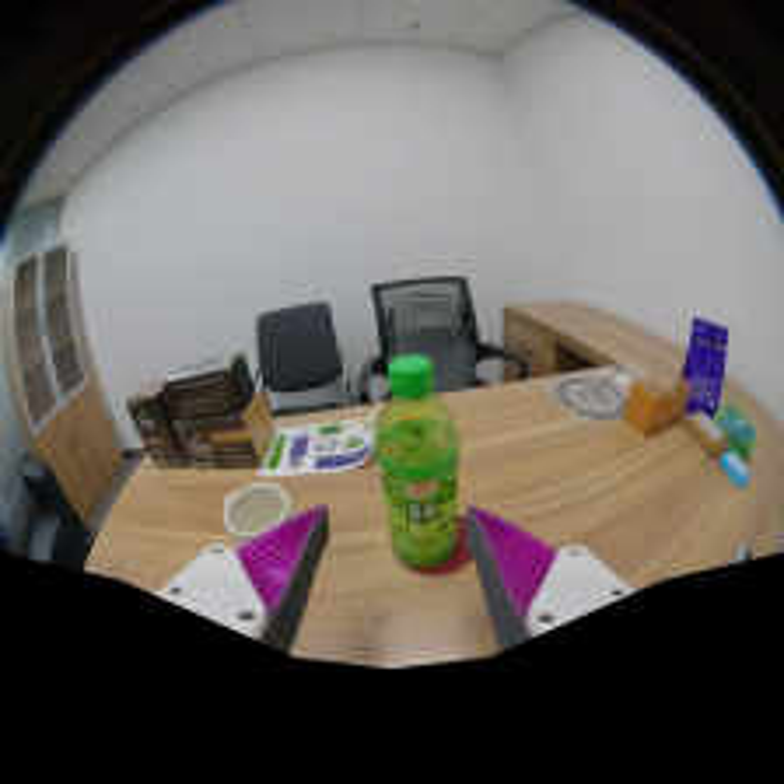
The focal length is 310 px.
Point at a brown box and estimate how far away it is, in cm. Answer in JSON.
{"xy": [243, 439], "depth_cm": 41.0}
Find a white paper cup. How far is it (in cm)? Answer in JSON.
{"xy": [260, 509], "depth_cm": 28.5}
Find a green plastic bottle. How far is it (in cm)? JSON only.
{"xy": [418, 442], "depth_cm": 19.6}
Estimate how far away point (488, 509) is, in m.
0.32
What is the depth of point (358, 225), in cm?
136.3
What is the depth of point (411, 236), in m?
1.42
